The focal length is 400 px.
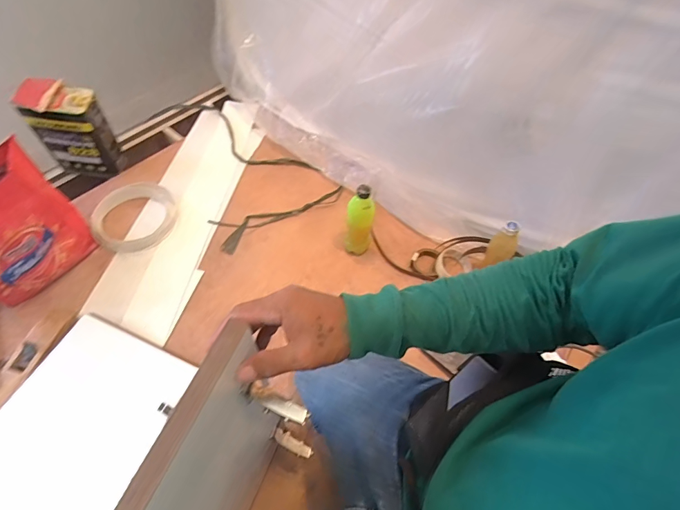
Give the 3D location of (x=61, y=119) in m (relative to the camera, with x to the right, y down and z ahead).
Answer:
(-0.675, -0.330, 0.960)

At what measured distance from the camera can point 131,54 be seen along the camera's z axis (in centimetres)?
135.5

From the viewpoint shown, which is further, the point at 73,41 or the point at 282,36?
the point at 73,41

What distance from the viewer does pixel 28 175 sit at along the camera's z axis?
82.8 cm

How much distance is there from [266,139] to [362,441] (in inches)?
37.38

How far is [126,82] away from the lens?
55.91 inches

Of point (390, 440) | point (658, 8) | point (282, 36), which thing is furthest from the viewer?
point (282, 36)

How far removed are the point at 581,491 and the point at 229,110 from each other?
1.298 metres

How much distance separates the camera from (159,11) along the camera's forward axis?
4.085 ft

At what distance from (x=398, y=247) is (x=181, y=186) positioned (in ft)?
2.037

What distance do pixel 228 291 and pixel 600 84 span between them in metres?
0.858

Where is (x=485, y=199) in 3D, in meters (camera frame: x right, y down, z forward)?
(0.362, -0.138, 0.984)

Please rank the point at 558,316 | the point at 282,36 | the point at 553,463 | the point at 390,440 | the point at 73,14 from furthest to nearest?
the point at 73,14 → the point at 282,36 → the point at 390,440 → the point at 558,316 → the point at 553,463

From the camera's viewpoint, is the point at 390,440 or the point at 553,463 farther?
the point at 390,440

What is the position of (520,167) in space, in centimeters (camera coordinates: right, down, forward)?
(39.4, -19.1, 86.3)

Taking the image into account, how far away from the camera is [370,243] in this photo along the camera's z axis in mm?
1025

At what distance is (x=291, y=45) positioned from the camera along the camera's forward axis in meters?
1.138

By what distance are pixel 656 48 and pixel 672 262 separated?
57.3cm

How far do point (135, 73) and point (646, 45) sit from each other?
4.806ft

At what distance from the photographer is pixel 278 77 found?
122.5cm

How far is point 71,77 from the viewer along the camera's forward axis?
4.603ft

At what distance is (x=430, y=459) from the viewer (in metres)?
0.466

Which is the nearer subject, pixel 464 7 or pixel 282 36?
pixel 464 7
